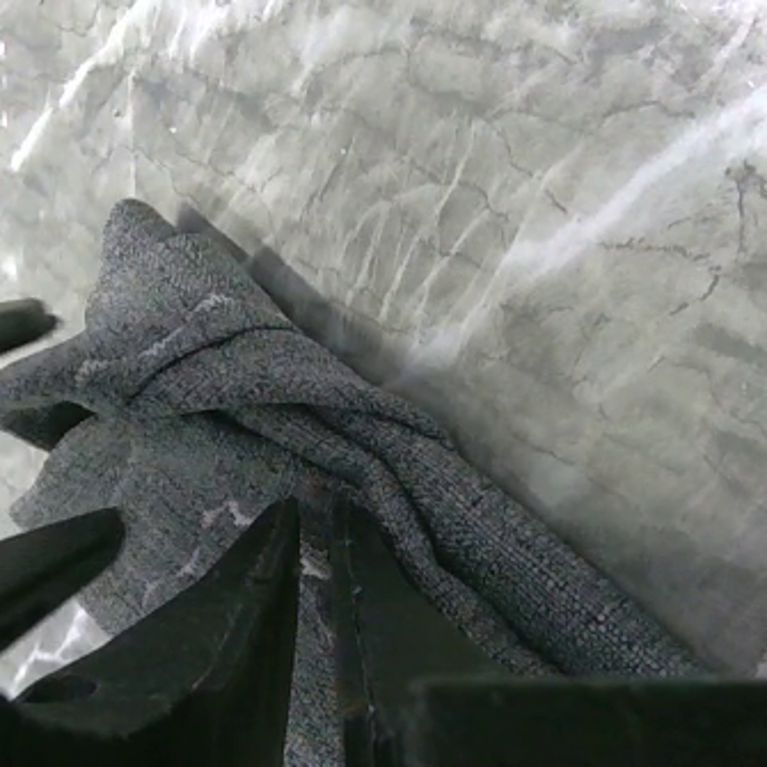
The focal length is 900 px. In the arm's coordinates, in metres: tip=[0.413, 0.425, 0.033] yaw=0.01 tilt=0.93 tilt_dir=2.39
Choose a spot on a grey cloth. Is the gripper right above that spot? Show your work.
Grey cloth: pixel (186, 410)
Where the gripper would land: (312, 527)
Offset right in the picture ≈ -0.019 m
Offset up in the picture ≈ 0.018 m
Picture right, in the arm's axes = (cos(yaw), sin(yaw)) = (cos(0.01), sin(0.01)) = (1.000, 0.010)
Picture up, in the arm's axes = (-sin(yaw), cos(yaw)) = (-0.010, 1.000)
Move = offset right · picture right + offset up · picture up = -0.019 · (1.000, 0.010) + 0.018 · (-0.010, 1.000) = (-0.019, 0.018) m
Goal = tip + move = (0.413, 0.425) + (-0.019, 0.018) = (0.394, 0.443) m
Length of the move = √((-0.019)² + 0.018²) = 0.026 m
Lined up (within 0.02 m)? 0.026 ≥ 0.02, so no
